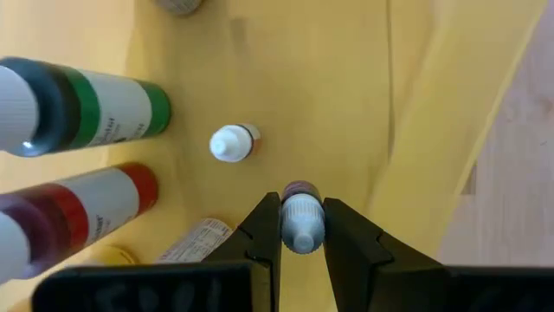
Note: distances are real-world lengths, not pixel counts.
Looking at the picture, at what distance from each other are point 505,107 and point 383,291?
14.2cm

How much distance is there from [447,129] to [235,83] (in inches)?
4.81

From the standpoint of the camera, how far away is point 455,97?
150mm

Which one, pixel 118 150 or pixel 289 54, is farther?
pixel 118 150

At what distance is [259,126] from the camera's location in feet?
0.544

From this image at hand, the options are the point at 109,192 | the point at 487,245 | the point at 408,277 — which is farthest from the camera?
the point at 487,245

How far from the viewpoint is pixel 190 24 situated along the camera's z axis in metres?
0.161

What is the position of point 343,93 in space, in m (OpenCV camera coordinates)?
(0.036, -0.037, 0.157)

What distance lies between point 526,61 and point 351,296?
15.3cm

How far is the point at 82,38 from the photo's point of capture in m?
0.170

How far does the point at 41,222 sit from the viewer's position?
0.104m

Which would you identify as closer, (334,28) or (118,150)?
(334,28)

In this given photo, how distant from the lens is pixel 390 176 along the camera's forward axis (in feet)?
0.528

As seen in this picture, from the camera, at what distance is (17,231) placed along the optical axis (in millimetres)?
96

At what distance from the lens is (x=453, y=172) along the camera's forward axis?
15.7 cm

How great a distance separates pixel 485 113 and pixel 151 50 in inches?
7.57

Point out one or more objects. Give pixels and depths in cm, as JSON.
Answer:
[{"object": "small vial", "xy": [301, 220], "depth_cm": 8.9}, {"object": "yellow tray", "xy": [347, 78], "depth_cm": 15.5}]

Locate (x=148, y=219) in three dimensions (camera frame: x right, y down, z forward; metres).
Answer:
(-0.087, 0.040, 0.184)
